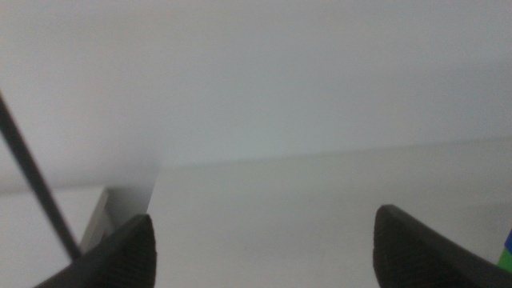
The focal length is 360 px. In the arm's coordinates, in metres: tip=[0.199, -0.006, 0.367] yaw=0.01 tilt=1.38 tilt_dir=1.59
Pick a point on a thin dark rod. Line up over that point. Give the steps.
Thin dark rod: pixel (36, 188)
Where the gripper would land: below the image
Gap right in the image ~ -0.256 m
Gap up in the image ~ 0.229 m
Image right, in the arm's axes = (cos(yaw), sin(yaw)) = (cos(0.01), sin(0.01)) = (1.000, 0.010)
Image up, in the arm's axes = (-sin(yaw), cos(yaw)) = (-0.010, 1.000)
Move = gap right * image right + gap up * image up = -0.256 * (1.000, 0.010) + 0.229 * (-0.010, 1.000) = (-0.258, 0.226) m
Goal = tip + move = (0.199, -0.006) + (-0.258, 0.226) = (-0.059, 0.220) m
Distance to move = sqrt((-0.258)**2 + 0.226**2) = 0.343 m
Lined up to begin with (within 0.02 m)? 0.343 >= 0.02, so no
